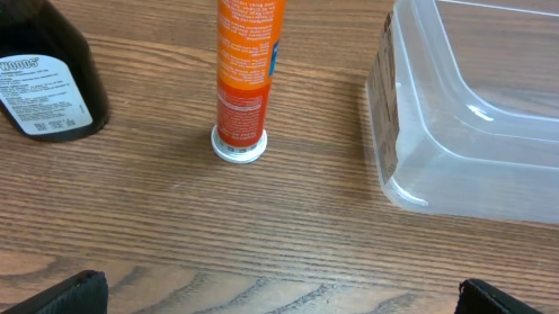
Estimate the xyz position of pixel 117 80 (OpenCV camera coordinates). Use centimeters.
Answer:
(-10.7, -5.1, 24.4)

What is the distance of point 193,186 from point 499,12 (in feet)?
0.760

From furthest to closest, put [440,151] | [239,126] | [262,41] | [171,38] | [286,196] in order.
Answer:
[171,38] → [286,196] → [239,126] → [440,151] → [262,41]

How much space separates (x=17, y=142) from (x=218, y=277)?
0.461 feet

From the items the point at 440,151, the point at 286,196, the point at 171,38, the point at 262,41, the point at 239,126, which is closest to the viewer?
the point at 262,41

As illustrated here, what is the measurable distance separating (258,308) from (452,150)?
0.396 ft

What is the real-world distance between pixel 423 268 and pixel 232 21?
0.163m

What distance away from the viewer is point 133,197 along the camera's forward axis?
0.660 ft

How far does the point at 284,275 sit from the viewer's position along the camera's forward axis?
0.622 feet

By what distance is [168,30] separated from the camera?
27.6cm

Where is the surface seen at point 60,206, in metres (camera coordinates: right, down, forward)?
(-0.116, 0.026, 0.193)

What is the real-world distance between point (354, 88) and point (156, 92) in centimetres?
14.0

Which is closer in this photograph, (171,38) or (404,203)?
(404,203)

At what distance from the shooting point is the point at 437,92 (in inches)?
5.66

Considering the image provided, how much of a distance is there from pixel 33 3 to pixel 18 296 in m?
0.131

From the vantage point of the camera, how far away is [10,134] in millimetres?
212

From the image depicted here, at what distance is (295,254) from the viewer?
0.644 feet

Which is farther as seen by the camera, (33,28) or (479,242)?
(479,242)

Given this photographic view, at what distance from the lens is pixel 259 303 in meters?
0.180

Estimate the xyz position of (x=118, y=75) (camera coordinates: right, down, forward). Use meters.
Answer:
(-0.108, -0.054, 0.246)

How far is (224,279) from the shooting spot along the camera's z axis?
7.25 inches

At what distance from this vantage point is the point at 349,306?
7.29 inches

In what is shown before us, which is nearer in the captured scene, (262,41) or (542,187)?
(262,41)
